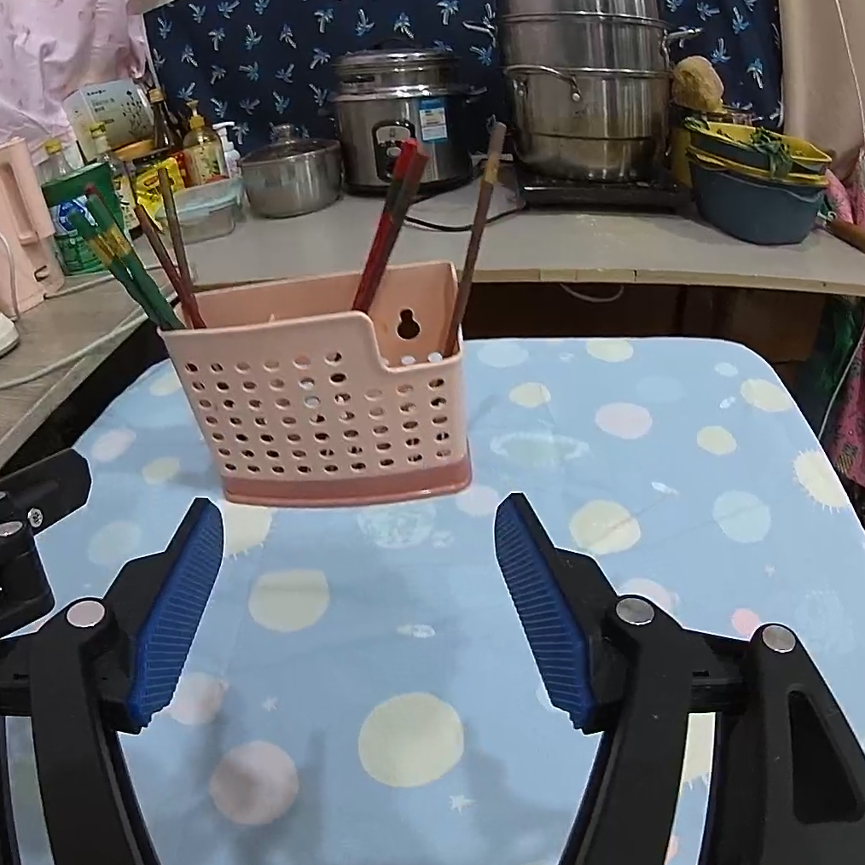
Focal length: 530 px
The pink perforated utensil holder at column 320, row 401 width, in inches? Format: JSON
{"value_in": 7.1}
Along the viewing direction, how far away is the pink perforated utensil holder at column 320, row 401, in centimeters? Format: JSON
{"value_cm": 32.6}
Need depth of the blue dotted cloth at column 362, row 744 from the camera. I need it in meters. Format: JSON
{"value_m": 0.221}
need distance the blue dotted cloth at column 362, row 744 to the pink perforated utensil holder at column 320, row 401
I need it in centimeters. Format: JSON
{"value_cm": 20.2}
